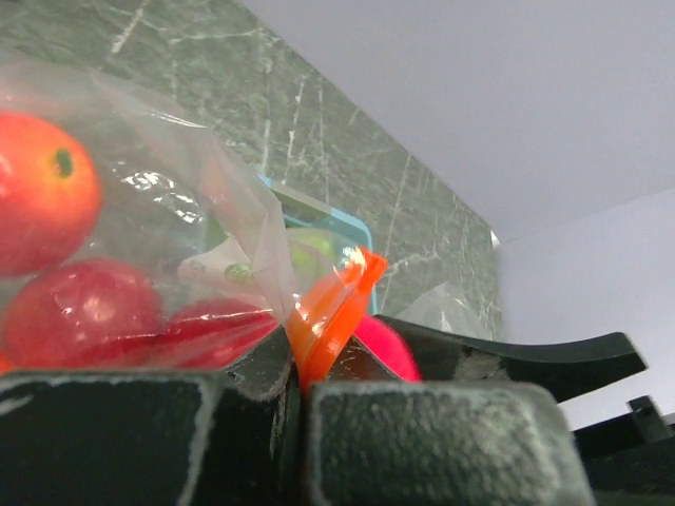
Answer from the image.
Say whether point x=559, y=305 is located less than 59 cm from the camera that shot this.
No.
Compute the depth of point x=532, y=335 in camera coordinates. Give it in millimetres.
Somewhere near 875 mm.
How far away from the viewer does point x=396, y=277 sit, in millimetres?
645 mm.
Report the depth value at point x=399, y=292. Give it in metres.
0.639 m, roughly.
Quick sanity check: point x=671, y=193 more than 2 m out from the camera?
No.
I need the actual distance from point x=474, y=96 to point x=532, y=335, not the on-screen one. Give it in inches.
Roughly 20.2 in.
